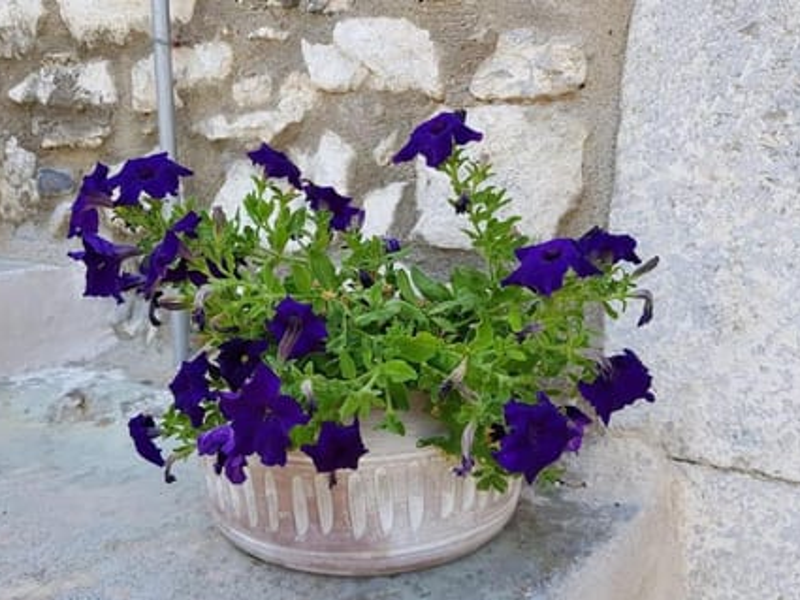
[request] What is the longest measurement of the ceramic flower pot at pixel (360, 510) in cm?
[reply] 26
[request] Check whether the width of the purple petunia flower at pixel (262, 416) is under 4 cm. (Y/N)
[reply] N.
[request] Would the potted plant make it through a 30 cm-wide passage? (Y/N)
[reply] N.
[request] Planning a pinch grasp on the rough stone block at pixel (516, 168): how wide is it in cm?
[reply] 15
[request] which of the purple petunia flower at pixel (262, 416) and the rough stone block at pixel (516, 168) does the camera see from farther away
[reply] rough stone block
